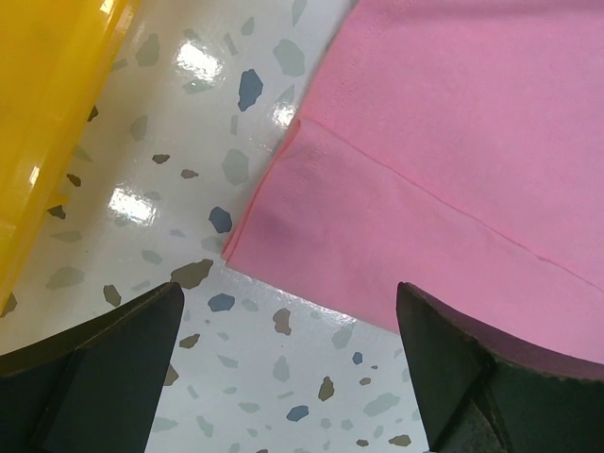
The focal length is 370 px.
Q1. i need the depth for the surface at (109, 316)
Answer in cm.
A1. 10.4 cm

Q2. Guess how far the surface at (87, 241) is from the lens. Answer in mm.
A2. 199 mm

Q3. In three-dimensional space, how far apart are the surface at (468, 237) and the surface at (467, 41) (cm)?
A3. 12.2 cm

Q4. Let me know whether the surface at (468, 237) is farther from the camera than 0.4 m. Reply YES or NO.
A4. NO

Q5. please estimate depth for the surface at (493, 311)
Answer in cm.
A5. 26.8 cm

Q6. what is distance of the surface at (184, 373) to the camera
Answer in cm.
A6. 23.0 cm

